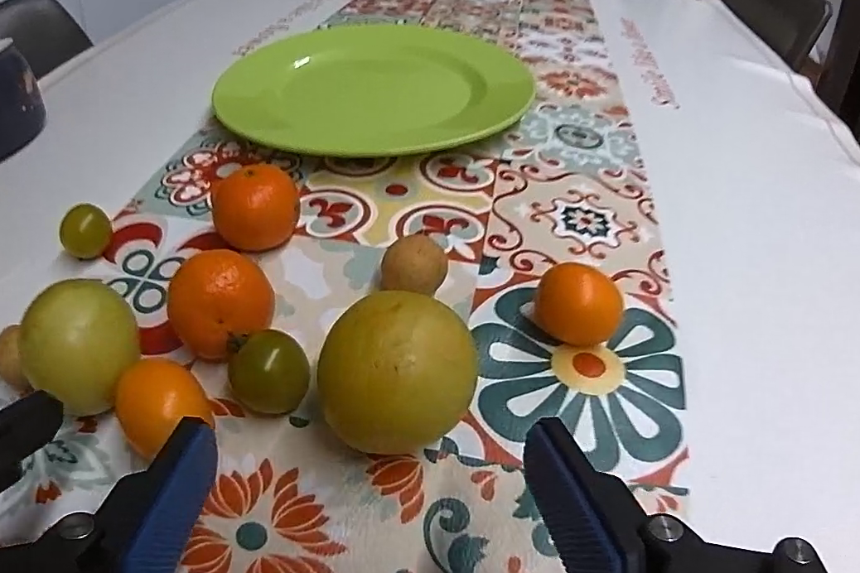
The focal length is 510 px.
Q1. Is the fruit at (397, 365) less than 3.6cm wide from edge to edge?
A) Yes
B) No
A1. B

Q2. To move the fruit at (397, 365) onto the spot where the green plate at (369, 89) is, which way and how far in camera left/right, up/down and forward/back?
A) 1cm to the left, 16cm up, 20cm forward
B) 1cm to the left, 16cm down, 20cm forward
A2. A

